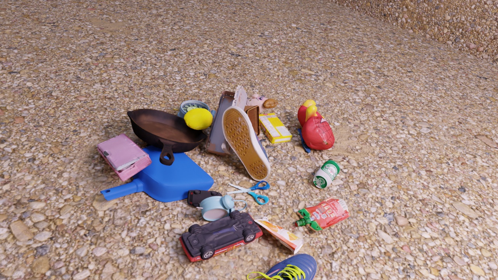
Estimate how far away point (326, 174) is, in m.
1.050
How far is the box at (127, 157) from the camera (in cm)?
97.4
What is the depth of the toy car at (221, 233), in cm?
83.6
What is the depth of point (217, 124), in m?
1.084
